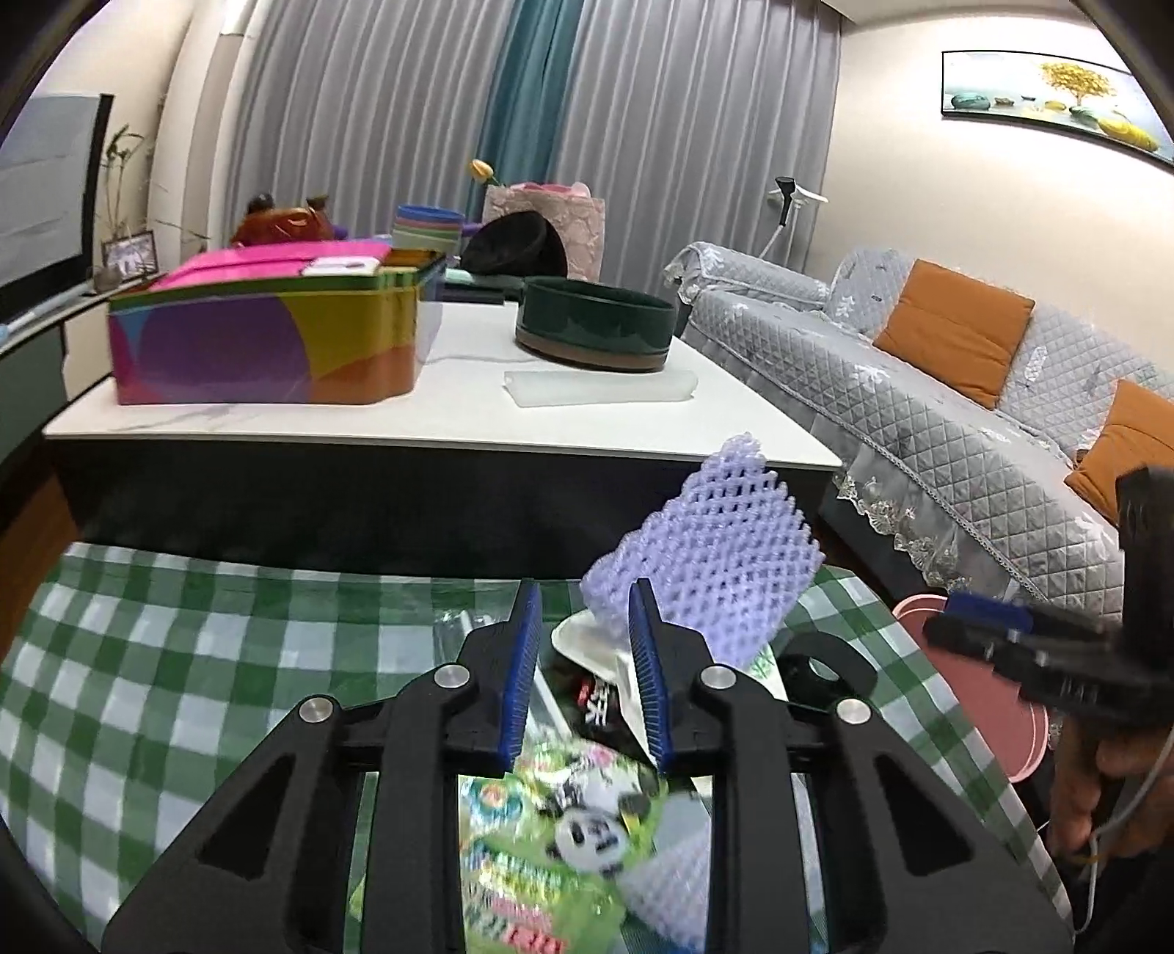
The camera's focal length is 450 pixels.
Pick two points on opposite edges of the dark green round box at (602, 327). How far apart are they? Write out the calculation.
Real span ~ 13.1 cm
Edges: (518, 311), (671, 341)
Apparent span = sqrt((671 - 518)**2 + (341 - 311)**2) = 156 px
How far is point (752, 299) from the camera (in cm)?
148.6
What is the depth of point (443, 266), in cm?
36.0
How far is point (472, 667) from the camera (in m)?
0.082
